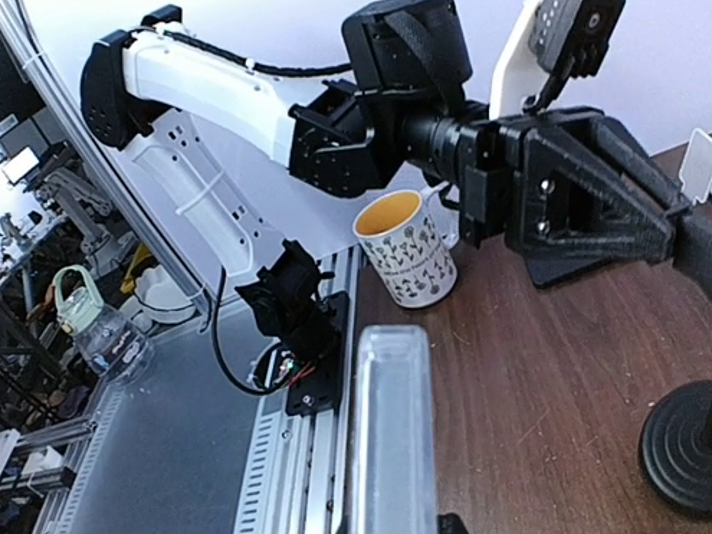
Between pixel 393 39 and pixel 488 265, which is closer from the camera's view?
pixel 393 39

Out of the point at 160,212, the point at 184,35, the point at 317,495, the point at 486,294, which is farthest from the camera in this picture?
the point at 160,212

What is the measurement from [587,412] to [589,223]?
0.218 meters

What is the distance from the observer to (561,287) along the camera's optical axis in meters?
0.496

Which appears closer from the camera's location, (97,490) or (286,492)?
(286,492)

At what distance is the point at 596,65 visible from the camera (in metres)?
0.209

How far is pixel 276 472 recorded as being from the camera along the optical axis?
19.07 inches

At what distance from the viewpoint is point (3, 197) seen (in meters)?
3.384

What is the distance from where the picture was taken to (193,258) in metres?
0.798

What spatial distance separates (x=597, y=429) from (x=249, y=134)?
1.196 feet

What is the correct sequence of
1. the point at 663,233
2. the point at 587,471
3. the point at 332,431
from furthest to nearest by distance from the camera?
the point at 332,431, the point at 587,471, the point at 663,233

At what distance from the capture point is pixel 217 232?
48.2 centimetres

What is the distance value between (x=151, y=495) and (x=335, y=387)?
287 millimetres

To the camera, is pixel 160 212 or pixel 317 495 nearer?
pixel 317 495

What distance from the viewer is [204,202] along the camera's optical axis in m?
0.464

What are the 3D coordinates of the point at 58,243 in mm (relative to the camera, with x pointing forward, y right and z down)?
(3467, -2418, -189)

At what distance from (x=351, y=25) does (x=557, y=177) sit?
0.155m

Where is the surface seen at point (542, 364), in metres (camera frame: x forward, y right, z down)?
(0.434, 0.176, 0.093)

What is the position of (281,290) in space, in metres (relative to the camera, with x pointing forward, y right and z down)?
(0.510, -0.079, 0.024)

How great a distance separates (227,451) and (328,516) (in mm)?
182

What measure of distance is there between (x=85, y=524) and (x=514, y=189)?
696 mm

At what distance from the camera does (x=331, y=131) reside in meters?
0.318

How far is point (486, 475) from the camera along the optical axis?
37.5cm
